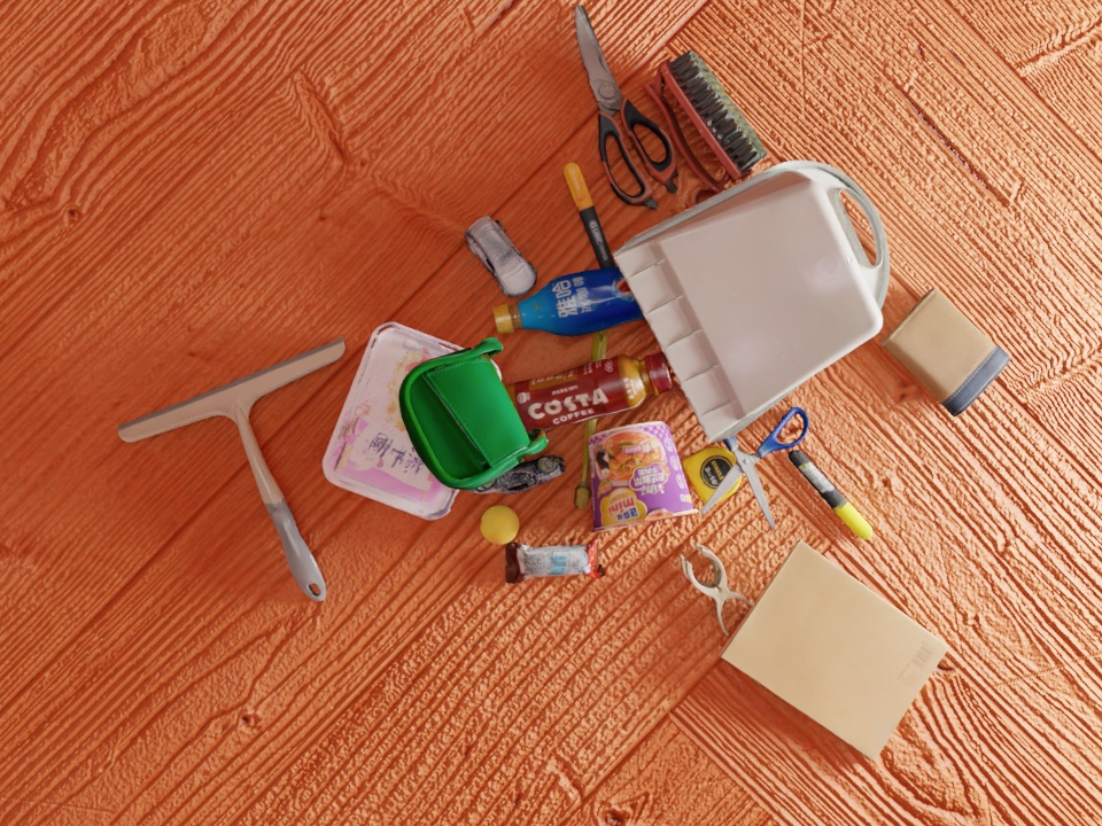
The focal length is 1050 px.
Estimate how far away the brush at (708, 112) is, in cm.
108.8
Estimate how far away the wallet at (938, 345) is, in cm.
112.1
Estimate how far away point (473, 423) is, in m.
0.982
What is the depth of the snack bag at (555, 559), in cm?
109.7
